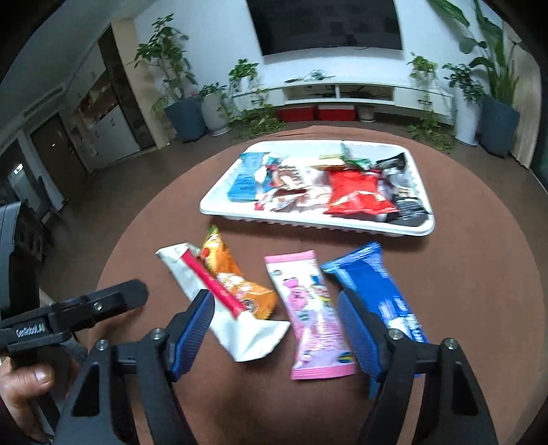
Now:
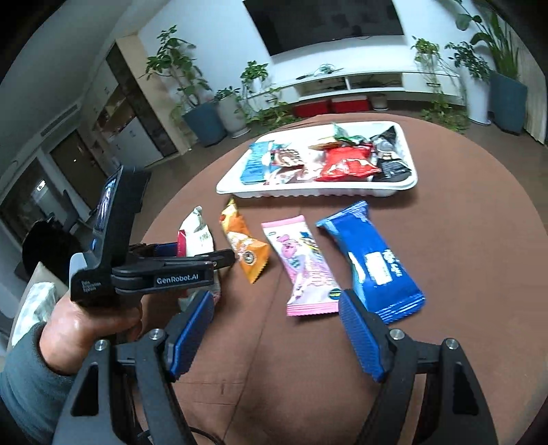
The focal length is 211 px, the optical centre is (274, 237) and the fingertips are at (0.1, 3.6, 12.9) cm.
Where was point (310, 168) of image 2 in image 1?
[312, 193]
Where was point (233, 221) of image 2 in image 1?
[220, 256]
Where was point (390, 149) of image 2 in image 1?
[406, 183]
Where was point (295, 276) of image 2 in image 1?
[301, 329]
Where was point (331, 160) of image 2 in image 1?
[338, 188]
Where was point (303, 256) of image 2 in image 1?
[314, 312]
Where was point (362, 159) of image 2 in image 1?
[376, 192]
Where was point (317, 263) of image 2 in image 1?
[329, 321]
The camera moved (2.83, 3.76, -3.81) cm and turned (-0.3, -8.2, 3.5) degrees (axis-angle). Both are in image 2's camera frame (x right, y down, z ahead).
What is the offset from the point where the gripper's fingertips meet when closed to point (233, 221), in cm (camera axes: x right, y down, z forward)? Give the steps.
In image 1: (220, 256)
Lens distortion: small
With the camera's turn undone = (220, 256) rotated by (0.3, 8.2, -3.5) degrees = (252, 257)
Disparity in y = 257 - 221 = 36 px
Pixels from centre = 257 - 237 = 20 px
Depth = (focal length · move down - pixels from centre · move ahead) / disparity = (211 · 3.76 - 20 · (-3.81)) / 36 = (793.36 - (-76.2)) / 36 = 869.56 / 36 = 24.2 cm
Right of the camera = (x - centre x) · depth / focal length = (233 - 274) · 24.2 / 211 = -4.7 cm
Down from the camera = (y - centre y) · depth / focal length = (221 - 237) · 24.2 / 211 = -1.8 cm
From the fingertips = (right, down, depth) - fingertips = (-4.7, -1.8, 24.2) - (0.1, 3.6, 12.9) = (-4.8, -5.4, 11.3) cm
Would closing now pinch that exact spot? no
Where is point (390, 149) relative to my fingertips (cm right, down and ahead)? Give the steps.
In image 1: (406, 183)
Lens distortion: large, but it mostly cancels out here
With the camera's turn undone = (406, 183) rotated by (0.3, 8.2, -3.5) degrees = (449, 166)
Disparity in x = 449 - 390 = 59 px
Pixels from centre = 449 - 274 = 175 px
Depth = (focal length · move right - pixels from centre · move ahead) / disparity = (211 · 2.83 - 175 · (-3.81)) / 59 = (597.13 - (-666.75)) / 59 = 1263.88 / 59 = 21.4 cm
Right of the camera ≈ 14.4 cm
Down from the camera ≈ -10.9 cm
From the fingertips = (right, down, depth) - fingertips = (14.4, -10.9, 21.4) - (0.1, 3.6, 12.9) = (14.3, -14.5, 8.5) cm
Would closing now pinch that exact spot? no
